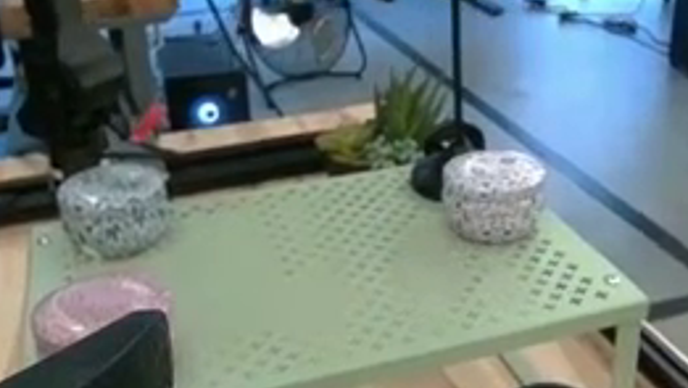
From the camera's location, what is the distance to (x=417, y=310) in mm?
454

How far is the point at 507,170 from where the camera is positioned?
1.672 feet

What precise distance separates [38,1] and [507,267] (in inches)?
21.05

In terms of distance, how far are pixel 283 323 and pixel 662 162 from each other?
272.6cm

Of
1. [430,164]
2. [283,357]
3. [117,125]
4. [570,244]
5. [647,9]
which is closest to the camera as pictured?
[283,357]

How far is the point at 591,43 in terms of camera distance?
163.22 inches

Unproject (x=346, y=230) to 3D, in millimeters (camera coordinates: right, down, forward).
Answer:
(3, 23, 538)

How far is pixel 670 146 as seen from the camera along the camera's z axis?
3028 millimetres

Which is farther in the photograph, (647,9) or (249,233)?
(647,9)

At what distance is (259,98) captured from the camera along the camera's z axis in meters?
3.389

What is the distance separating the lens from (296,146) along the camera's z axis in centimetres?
99.5

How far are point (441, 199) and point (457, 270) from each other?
0.088 meters

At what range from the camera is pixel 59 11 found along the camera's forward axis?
0.817 m

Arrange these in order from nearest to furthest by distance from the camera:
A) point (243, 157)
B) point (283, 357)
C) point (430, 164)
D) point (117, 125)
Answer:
point (283, 357) < point (430, 164) < point (117, 125) < point (243, 157)

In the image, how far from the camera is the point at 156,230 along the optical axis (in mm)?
526

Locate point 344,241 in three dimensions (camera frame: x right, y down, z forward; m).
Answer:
(0.001, 0.029, 0.528)

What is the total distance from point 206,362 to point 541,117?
3057mm

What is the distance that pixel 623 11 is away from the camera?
4278mm

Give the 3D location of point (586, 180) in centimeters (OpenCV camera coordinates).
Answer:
(81.8, -4.4, 282.7)

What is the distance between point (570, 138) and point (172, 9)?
5.716ft

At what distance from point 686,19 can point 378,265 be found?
345.2cm

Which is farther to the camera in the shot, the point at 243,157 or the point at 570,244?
the point at 243,157
